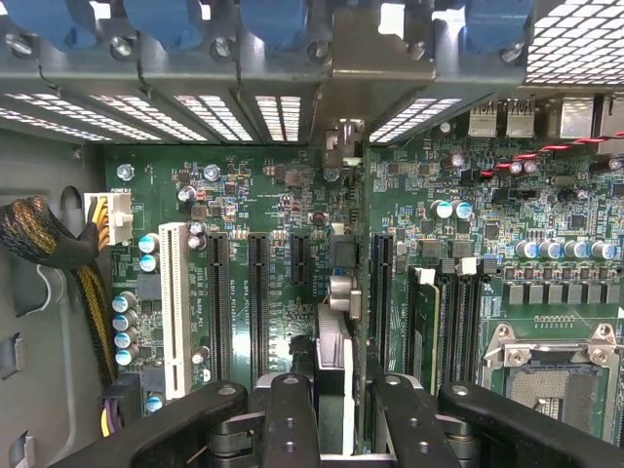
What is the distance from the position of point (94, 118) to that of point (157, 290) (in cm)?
9.1

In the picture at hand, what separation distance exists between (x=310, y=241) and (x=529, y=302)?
0.12 meters

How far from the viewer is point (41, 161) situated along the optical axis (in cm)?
14.9

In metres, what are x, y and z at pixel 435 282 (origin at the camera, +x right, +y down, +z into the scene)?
(0.061, 0.021, 0.188)

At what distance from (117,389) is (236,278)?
77 mm

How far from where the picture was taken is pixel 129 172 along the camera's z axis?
0.603 feet

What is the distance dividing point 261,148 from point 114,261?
0.09 meters

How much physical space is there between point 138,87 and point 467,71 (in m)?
0.07

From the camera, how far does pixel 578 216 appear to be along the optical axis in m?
0.20

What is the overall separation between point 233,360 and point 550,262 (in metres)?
0.17

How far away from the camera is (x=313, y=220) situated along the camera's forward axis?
19.1 cm

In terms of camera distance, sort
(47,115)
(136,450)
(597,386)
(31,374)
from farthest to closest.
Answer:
1. (597,386)
2. (31,374)
3. (47,115)
4. (136,450)

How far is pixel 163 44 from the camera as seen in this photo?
0.07 m

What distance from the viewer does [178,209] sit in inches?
7.43

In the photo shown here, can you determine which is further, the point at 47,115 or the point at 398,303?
the point at 398,303

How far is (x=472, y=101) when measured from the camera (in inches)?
3.88

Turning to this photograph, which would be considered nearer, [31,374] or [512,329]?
[31,374]

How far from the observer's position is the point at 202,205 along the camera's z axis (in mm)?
189

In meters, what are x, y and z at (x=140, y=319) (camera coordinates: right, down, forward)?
(-0.086, 0.041, 0.192)

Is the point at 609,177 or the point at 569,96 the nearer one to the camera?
the point at 569,96

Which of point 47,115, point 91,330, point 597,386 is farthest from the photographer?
point 597,386

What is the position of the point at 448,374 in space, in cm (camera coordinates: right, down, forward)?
(7.3, 7.2, 20.2)

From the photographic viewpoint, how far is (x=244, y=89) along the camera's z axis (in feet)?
0.29
